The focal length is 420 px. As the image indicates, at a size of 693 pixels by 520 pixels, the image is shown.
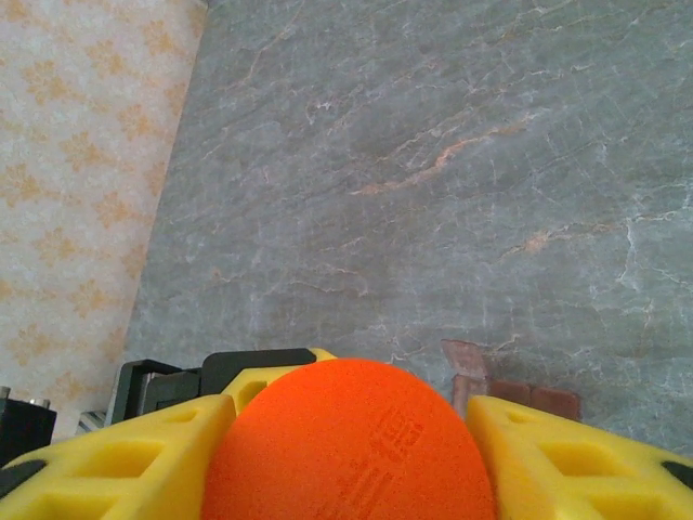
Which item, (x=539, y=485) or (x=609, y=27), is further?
(x=609, y=27)

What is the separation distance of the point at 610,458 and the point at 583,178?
0.291 meters

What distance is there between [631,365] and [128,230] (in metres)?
0.689

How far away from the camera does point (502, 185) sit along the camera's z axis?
1.134 ft

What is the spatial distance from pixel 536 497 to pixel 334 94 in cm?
46.5

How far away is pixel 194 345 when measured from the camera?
0.534 m

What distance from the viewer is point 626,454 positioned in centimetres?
6.6

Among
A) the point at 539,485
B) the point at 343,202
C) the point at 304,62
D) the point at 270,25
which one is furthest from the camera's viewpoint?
the point at 270,25

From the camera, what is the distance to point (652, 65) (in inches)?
11.78

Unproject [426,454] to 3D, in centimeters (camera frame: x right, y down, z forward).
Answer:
(1.3, 3.5, 7.4)

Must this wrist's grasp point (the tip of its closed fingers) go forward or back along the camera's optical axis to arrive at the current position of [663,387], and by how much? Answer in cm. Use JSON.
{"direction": "forward", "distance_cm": 17.1}

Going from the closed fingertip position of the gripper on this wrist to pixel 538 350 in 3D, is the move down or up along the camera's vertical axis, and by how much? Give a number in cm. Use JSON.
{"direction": "down", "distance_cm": 3.4}

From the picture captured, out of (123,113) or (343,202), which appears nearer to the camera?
(343,202)

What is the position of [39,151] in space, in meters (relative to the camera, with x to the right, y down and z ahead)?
(-0.426, -0.144, 0.573)

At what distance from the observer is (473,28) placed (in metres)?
0.386

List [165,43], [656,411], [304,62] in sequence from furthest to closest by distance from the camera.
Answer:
[165,43], [304,62], [656,411]

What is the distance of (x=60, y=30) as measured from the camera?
571 mm

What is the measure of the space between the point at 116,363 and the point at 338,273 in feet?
1.611

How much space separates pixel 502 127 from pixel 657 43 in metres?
0.115

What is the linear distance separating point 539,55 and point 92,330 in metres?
0.702

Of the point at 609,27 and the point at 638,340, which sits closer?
the point at 638,340

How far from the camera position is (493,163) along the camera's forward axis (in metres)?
0.354

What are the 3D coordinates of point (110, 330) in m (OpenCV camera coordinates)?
(-0.389, 0.121, 0.681)

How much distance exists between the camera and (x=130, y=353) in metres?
0.613

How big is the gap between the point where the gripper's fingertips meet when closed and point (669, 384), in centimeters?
26.6

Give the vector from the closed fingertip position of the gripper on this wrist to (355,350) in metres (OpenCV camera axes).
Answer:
(0.004, 0.053, 0.305)

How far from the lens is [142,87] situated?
0.667 meters
